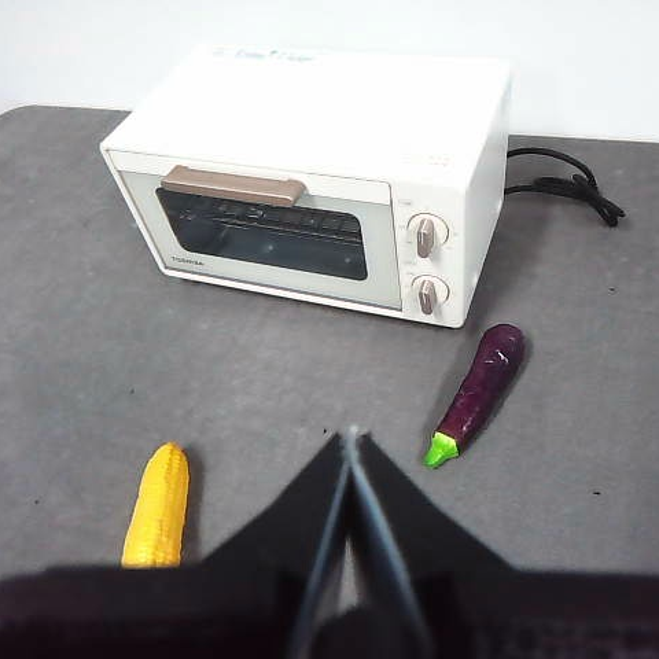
Operator: Please say whether the purple eggplant is too wide for gripper fingers that open to 0.8 inches.
Options: Yes | No
Robot: Yes
Operator: Would the purple eggplant need to be nudged right or left to be horizontally centred in the image?
Options: left | right
Robot: left
Operator: To put the purple eggplant where the bumpy yellow corn cob is, should it go right or left in the photo?
Options: right | left
Robot: left
Operator: If the purple eggplant were slid to the bumpy yellow corn cob, which way would it move in the image, down or up?
Options: up | down
Robot: down
